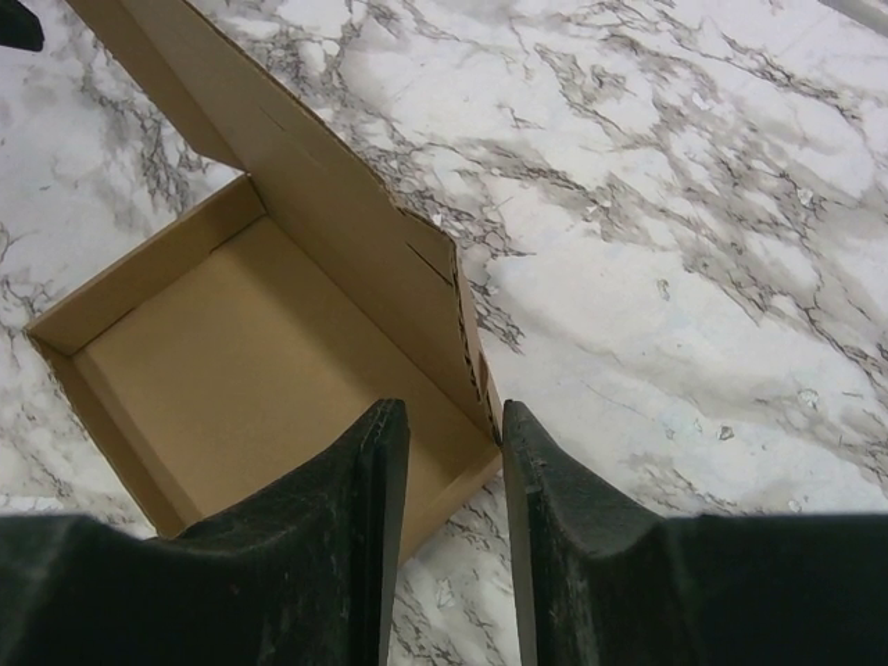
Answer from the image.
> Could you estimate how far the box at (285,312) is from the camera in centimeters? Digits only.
31.2
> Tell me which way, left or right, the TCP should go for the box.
left
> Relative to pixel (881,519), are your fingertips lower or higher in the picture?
higher
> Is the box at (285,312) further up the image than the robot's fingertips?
yes
